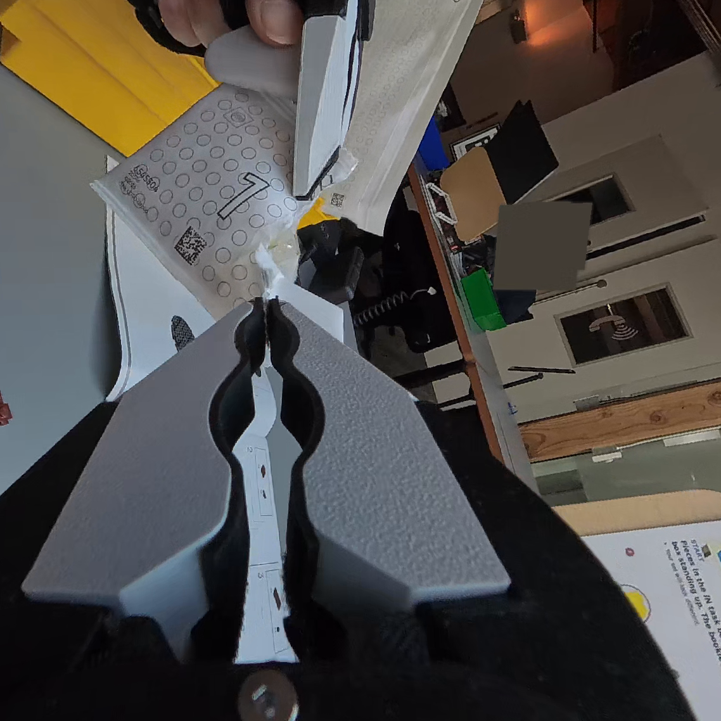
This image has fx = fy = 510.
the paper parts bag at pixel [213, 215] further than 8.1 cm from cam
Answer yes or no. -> yes
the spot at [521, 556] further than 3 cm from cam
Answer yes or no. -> yes
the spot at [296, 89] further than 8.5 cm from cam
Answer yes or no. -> yes
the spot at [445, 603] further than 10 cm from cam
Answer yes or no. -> no
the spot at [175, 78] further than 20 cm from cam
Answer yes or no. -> yes
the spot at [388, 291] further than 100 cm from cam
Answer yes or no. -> yes
